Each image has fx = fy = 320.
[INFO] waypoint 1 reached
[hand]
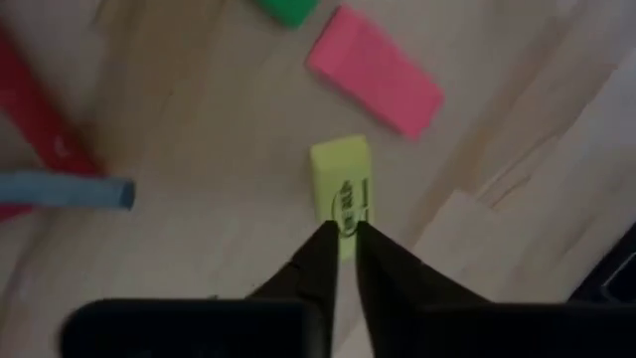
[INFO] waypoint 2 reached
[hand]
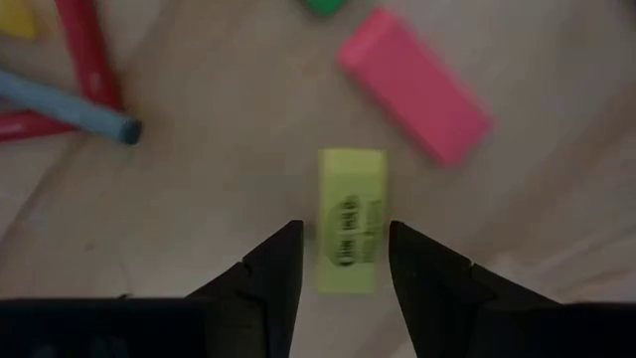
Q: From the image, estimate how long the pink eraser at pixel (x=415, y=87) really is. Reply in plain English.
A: Judging from the image, the pink eraser at pixel (x=415, y=87) is about 5.3 cm long.
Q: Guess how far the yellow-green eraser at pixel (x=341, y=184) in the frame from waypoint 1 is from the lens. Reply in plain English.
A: The range from the camera to the yellow-green eraser at pixel (x=341, y=184) in the frame from waypoint 1 is 12.1 cm.
